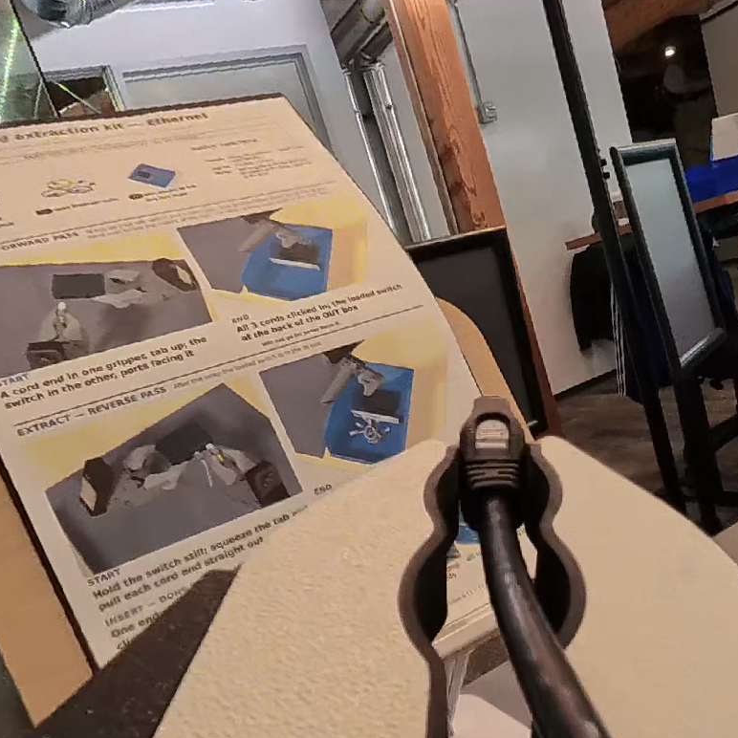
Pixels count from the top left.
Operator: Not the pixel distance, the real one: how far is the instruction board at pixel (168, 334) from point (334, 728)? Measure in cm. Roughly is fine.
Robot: 45 centimetres
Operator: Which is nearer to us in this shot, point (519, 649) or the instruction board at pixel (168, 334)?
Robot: point (519, 649)
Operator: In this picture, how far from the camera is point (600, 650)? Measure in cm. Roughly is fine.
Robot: 8 centimetres
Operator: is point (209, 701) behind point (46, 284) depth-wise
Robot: no
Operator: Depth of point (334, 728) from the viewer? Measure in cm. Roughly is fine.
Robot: 7 centimetres
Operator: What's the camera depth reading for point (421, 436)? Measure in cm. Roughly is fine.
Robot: 51 centimetres
